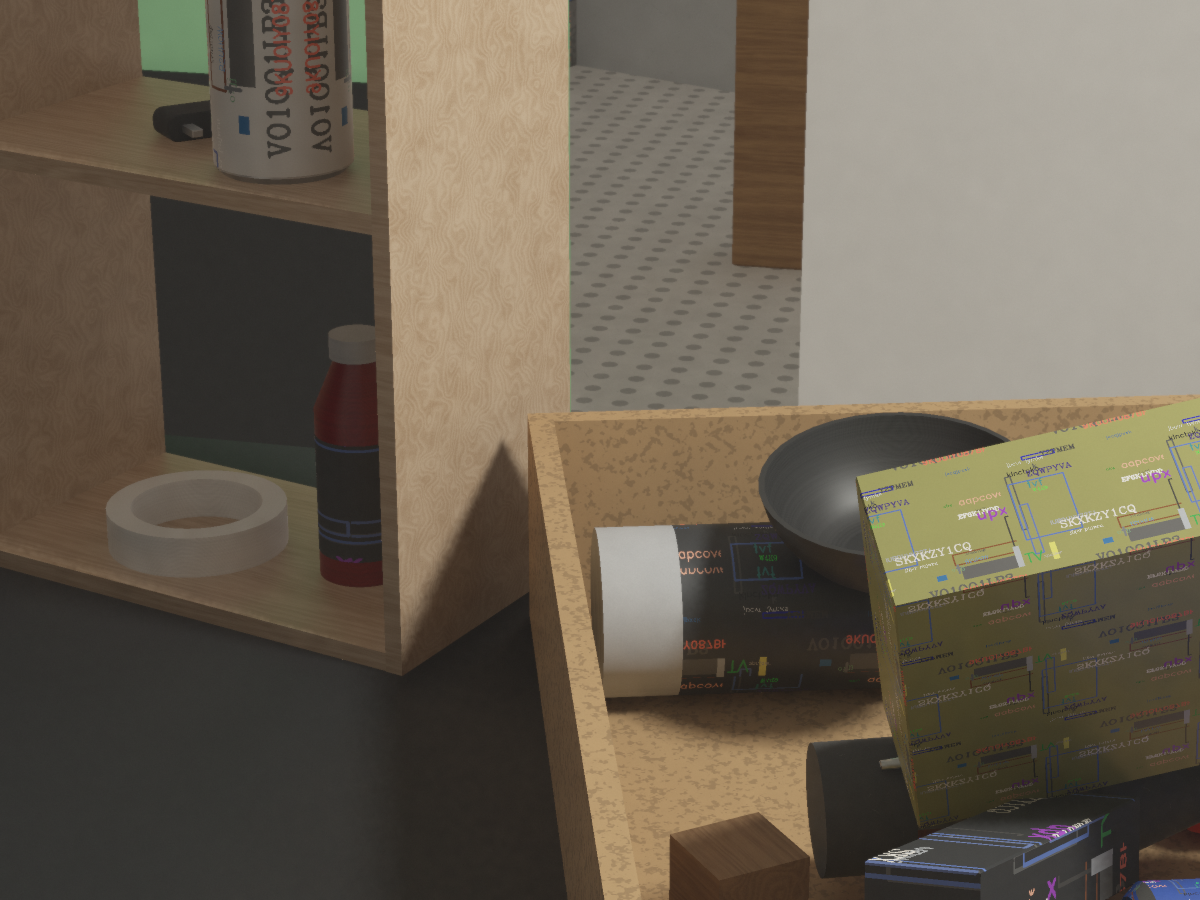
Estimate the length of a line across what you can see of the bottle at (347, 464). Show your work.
Real size: about 14.7 cm
Opposite edges: (343, 326), (351, 586)
Apparent size = sqrt((351 - 343)^2 + (586 - 326)^2) = 260 px
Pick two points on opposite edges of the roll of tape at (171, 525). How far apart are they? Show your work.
Real size: about 10.3 cm
Opposite edges: (107, 529), (287, 518)
Apparent size = sqrt((287 - 107)^2 + (529 - 518)^2) = 180 px
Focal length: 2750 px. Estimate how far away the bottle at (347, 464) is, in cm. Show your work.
Depth = focal length * real size / apparent size = 2750 * 14.7 / 260 = 155.5 cm
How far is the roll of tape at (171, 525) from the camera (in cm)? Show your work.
Depth = focal length * real size / apparent size = 2750 * 10.3 / 180 = 157.4 cm
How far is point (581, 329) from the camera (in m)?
3.870
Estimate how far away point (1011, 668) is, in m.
1.091
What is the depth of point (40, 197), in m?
1.593
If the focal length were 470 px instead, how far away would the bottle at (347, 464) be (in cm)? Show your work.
Depth = focal length * real size / apparent size = 470 * 14.7 / 260 = 26.6 cm
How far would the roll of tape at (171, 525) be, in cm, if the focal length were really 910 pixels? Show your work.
Depth = focal length * real size / apparent size = 910 * 10.3 / 180 = 52.1 cm
